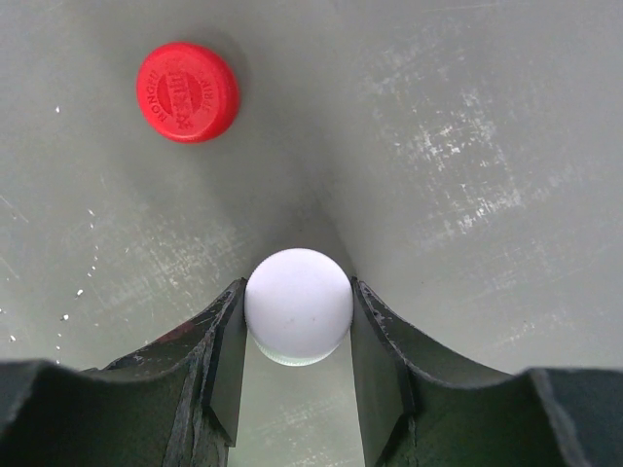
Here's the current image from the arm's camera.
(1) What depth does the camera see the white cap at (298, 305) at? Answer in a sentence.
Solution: I'd estimate 12.7 centimetres.
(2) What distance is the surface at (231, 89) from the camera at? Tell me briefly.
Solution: 12.4 centimetres from the camera.
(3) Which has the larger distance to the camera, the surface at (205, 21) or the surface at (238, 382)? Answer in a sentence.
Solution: The surface at (205, 21) sits farther back.
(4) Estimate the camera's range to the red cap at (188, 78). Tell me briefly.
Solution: Somewhere near 12.0 centimetres.
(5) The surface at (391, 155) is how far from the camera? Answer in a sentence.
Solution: It's 13.4 centimetres away.
